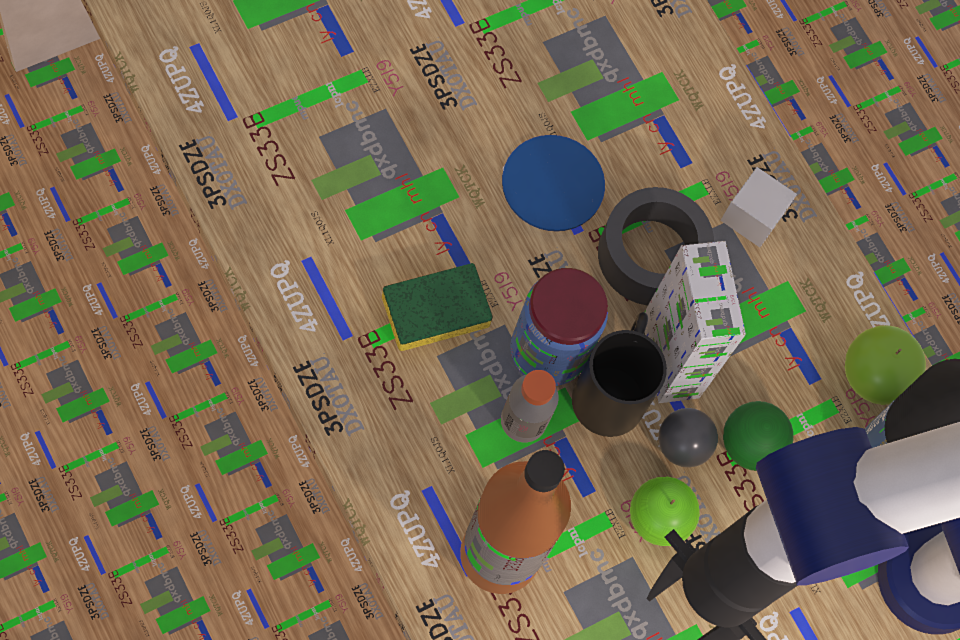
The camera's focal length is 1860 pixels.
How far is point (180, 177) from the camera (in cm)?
184.0
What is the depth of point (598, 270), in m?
1.854
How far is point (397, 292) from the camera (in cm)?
179.5
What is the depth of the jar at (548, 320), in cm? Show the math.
Physical span ~ 7.5 cm
Opposite edges: (521, 310), (598, 339)
Span in the image = sqrt((598 - 521)**2 + (339 - 310)**2) = 82 px
Distance from the camera = focal length * physical span / span in the image = 1860 * 7.5 / 82 = 170.1 cm
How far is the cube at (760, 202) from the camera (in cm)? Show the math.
Physical span ~ 6.5 cm
Opposite edges: (739, 233), (776, 180)
Span in the image = sqrt((776 - 739)**2 + (233 - 180)**2) = 65 px
Distance from the camera = focal length * physical span / span in the image = 1860 * 6.5 / 65 = 186.0 cm
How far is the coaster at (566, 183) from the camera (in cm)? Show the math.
Physical span ~ 10.4 cm
Opposite edges: (502, 183), (604, 183)
Span in the image = 604 - 502 = 102 px
Distance from the camera = focal length * physical span / span in the image = 1860 * 10.4 / 102 = 189.6 cm
